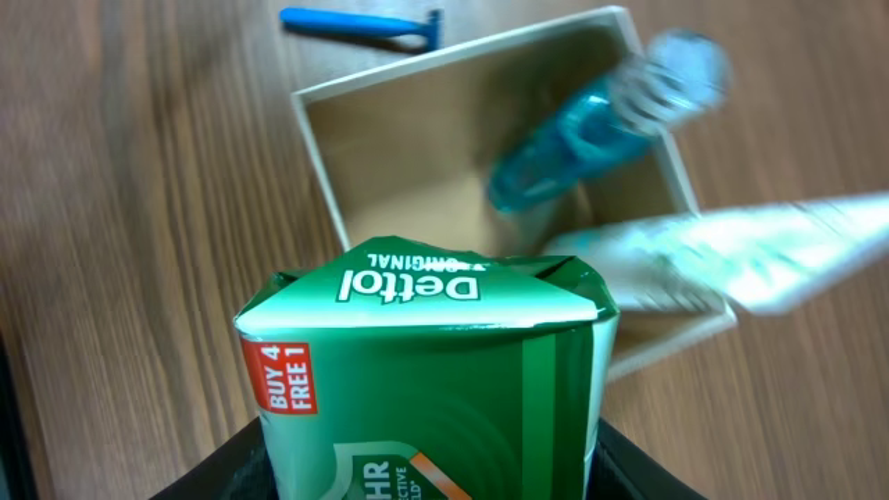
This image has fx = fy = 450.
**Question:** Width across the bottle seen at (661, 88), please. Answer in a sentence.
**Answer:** The span of the bottle seen at (661, 88) from edge to edge is 4.0 cm.

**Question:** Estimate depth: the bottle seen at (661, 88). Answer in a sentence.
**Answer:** From the viewpoint of this photo, the bottle seen at (661, 88) is 16.8 cm away.

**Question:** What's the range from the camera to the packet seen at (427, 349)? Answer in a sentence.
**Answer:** Measured from the camera, the packet seen at (427, 349) is 5.7 cm away.

